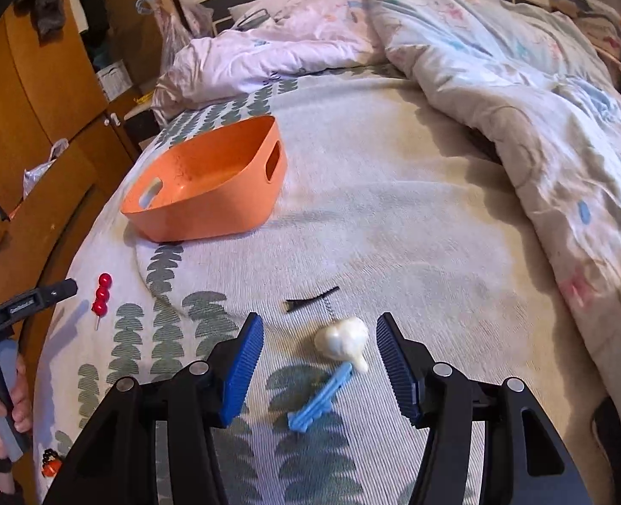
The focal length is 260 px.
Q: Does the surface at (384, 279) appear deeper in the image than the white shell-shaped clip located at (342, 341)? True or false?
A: True
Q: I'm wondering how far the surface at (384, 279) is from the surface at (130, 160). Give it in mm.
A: 1609
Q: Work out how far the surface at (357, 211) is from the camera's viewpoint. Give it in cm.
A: 24.2
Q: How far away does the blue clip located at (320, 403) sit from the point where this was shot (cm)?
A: 14.3
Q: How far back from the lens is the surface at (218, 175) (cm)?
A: 34.5
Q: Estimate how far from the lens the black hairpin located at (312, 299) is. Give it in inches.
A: 7.2
